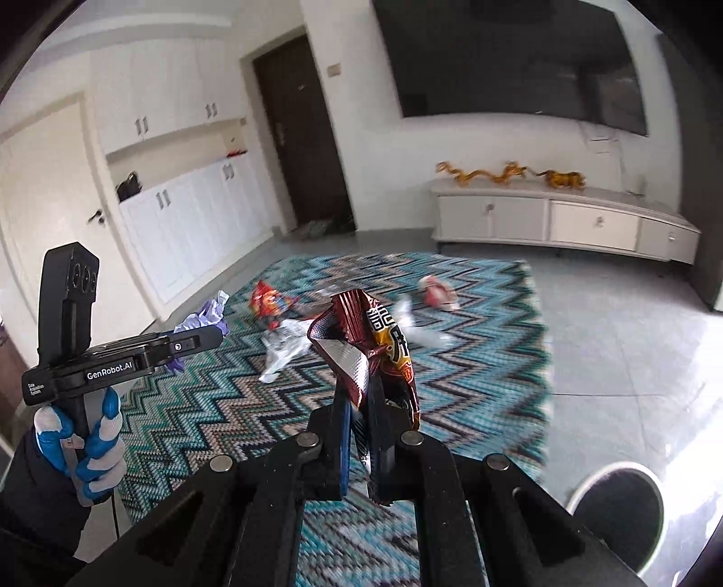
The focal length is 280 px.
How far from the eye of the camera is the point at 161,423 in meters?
0.293

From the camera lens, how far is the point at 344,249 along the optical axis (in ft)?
6.013

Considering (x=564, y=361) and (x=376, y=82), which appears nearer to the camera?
(x=564, y=361)

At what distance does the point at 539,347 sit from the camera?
0.261 metres

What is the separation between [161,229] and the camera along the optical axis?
1.587m

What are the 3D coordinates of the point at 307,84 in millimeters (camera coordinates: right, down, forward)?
(-448, -2075, 1841)

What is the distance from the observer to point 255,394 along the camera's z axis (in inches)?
12.29

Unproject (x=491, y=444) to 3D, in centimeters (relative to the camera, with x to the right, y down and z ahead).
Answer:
(11.5, 11.1, 19.8)

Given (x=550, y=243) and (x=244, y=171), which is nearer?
(x=550, y=243)

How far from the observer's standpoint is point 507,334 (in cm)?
29.3

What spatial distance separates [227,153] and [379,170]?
175.6cm

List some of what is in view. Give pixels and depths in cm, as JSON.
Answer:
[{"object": "dark door", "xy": [302, 136], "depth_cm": 218.9}, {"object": "pink-white wrapper", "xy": [436, 291], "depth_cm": 35.9}, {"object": "dark red snack bag", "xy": [366, 343], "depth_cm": 11.8}]

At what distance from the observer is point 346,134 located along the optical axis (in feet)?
4.946

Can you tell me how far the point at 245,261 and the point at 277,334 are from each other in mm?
2234

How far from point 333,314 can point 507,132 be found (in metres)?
1.643

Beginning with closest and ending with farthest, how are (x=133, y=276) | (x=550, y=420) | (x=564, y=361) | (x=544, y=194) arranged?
(x=550, y=420), (x=564, y=361), (x=544, y=194), (x=133, y=276)

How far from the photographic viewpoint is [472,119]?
1157mm

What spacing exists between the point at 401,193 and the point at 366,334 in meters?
1.710
